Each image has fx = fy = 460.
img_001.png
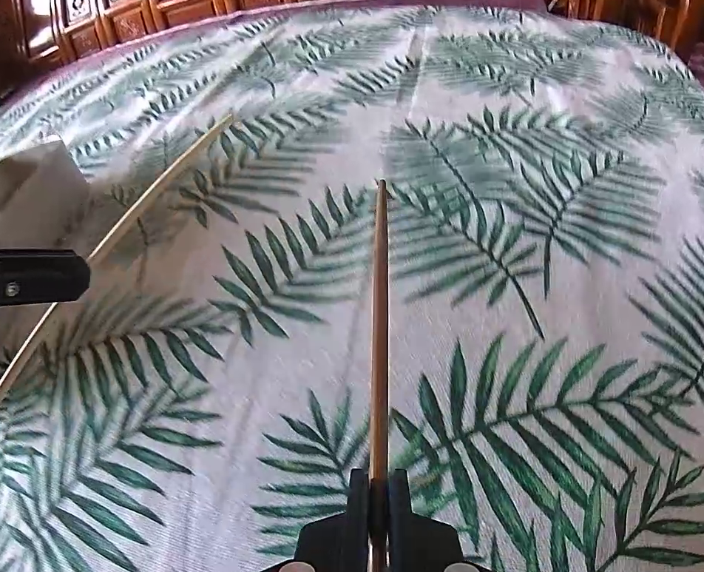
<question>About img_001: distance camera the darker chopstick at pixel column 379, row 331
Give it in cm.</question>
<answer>roughly 15.3 centimeters</answer>
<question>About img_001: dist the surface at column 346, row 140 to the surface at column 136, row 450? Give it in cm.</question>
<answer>roughly 22.6 centimeters</answer>
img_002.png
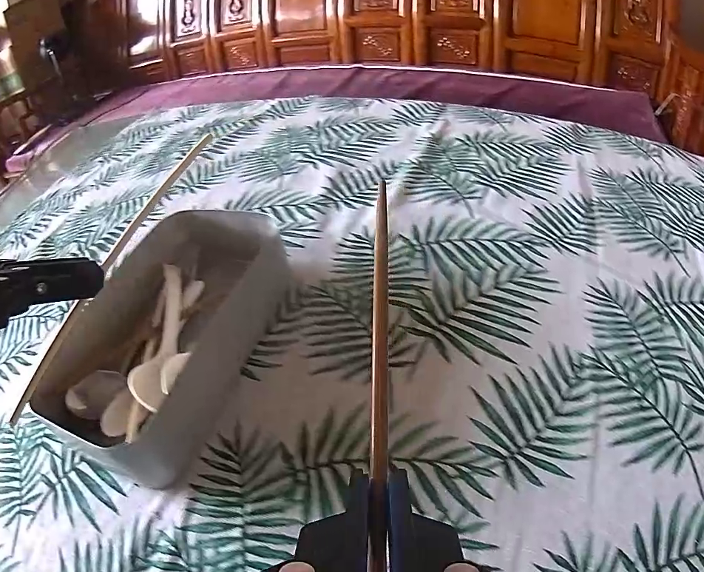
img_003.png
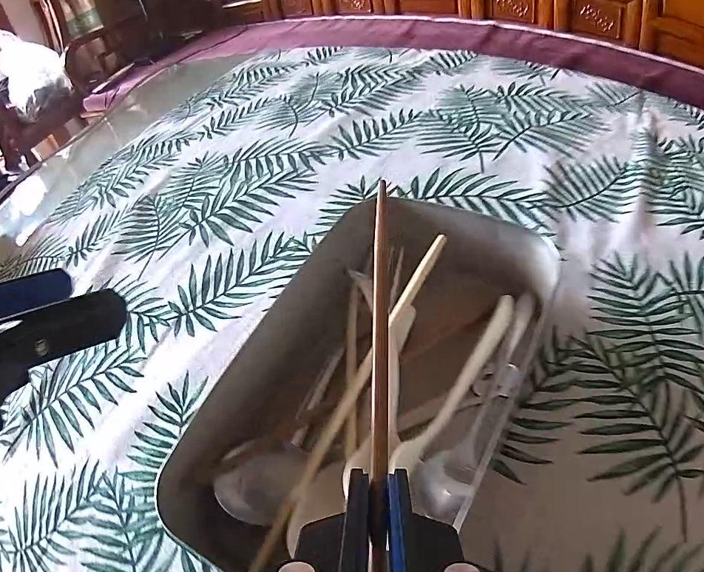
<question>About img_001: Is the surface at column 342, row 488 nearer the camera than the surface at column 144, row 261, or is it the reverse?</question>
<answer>the surface at column 342, row 488</answer>
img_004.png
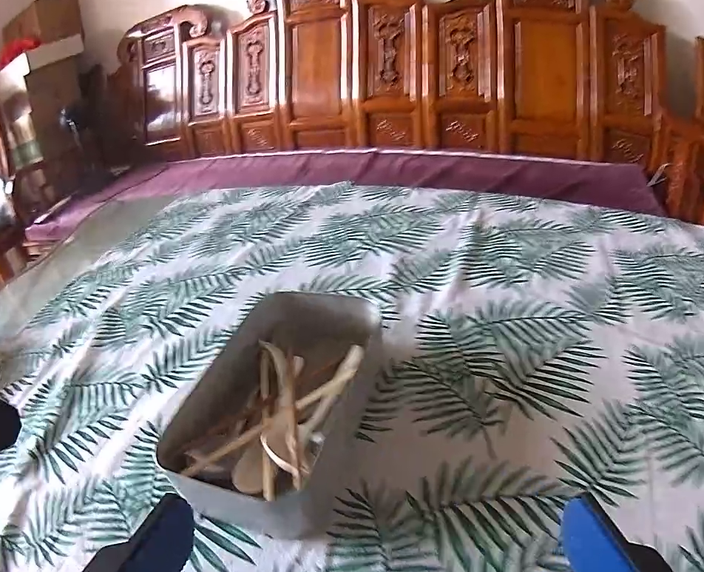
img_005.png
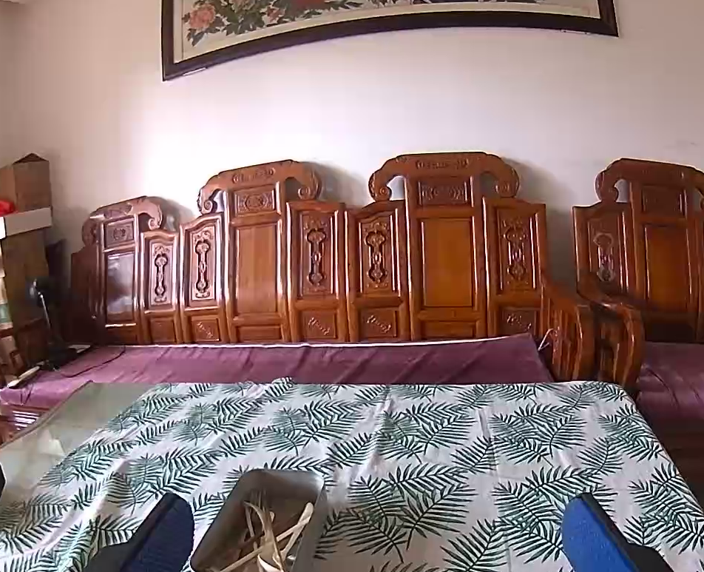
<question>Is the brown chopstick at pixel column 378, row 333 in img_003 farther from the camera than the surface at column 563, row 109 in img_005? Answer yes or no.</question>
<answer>no</answer>
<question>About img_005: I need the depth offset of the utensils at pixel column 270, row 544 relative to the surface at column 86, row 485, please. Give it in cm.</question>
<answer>roughly -17.0 centimeters</answer>
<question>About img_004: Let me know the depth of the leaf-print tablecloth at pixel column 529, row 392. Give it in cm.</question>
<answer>roughly 35.5 centimeters</answer>
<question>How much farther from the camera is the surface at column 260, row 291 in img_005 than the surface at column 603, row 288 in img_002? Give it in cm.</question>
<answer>139.7 centimeters</answer>
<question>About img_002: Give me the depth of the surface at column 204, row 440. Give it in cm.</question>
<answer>roughly 26.6 centimeters</answer>
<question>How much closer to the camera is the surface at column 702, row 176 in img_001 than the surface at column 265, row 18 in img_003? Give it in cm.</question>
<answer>116.5 centimeters</answer>
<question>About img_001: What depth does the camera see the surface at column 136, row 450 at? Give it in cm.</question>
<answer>roughly 17.0 centimeters</answer>
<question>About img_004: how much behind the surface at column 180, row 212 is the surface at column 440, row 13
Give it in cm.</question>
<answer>roughly 35.5 centimeters</answer>
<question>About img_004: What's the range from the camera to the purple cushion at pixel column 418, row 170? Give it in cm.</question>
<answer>roughly 114.9 centimeters</answer>
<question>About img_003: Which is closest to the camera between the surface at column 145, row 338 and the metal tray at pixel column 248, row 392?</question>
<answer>the metal tray at pixel column 248, row 392</answer>
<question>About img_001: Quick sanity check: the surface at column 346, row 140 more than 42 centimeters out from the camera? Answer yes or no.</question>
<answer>no</answer>
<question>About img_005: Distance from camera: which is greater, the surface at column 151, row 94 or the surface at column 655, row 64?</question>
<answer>the surface at column 151, row 94</answer>
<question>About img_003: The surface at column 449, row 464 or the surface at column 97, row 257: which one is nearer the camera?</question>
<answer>the surface at column 449, row 464</answer>
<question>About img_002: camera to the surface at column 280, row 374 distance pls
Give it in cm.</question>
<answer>roughly 29.8 centimeters</answer>
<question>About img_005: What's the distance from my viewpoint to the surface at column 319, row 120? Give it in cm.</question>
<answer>roughly 165.7 centimeters</answer>
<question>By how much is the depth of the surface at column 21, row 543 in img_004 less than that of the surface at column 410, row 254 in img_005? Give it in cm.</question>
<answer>130.9 centimeters</answer>
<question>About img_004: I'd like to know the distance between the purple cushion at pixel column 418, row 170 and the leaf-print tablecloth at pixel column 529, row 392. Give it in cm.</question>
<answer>roughly 88.4 centimeters</answer>
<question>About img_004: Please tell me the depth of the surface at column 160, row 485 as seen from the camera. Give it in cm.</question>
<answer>roughly 32.1 centimeters</answer>
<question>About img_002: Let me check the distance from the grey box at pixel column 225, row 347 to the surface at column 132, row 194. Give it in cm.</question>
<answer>roughly 37.7 centimeters</answer>
